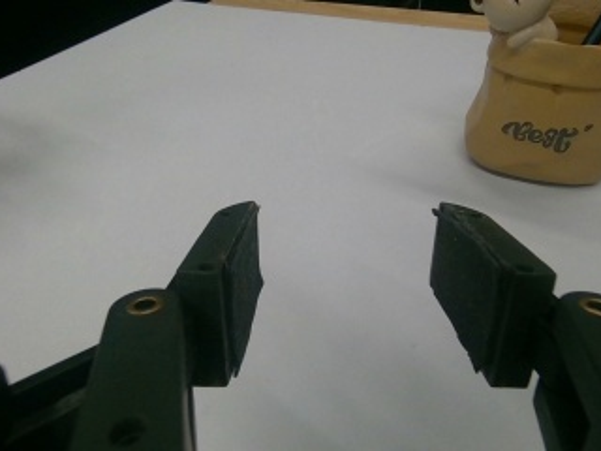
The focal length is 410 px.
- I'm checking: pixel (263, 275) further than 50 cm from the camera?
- no
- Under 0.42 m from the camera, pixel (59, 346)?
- yes
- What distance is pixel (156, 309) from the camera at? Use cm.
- 7.1 cm
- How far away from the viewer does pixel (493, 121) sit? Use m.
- 0.213 m
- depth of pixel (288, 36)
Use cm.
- 44.8 cm
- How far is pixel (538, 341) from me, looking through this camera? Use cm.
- 7.1 cm
